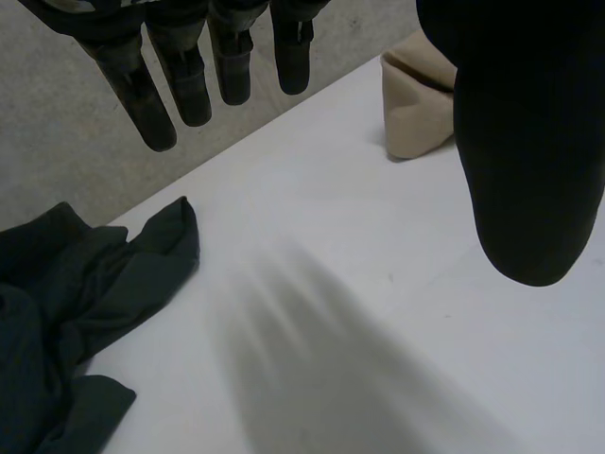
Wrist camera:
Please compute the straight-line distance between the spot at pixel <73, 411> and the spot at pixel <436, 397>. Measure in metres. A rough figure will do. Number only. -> 0.24
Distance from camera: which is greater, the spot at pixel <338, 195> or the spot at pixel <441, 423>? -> spot at pixel <338, 195>
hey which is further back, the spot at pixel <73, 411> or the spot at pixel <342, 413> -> spot at pixel <73, 411>
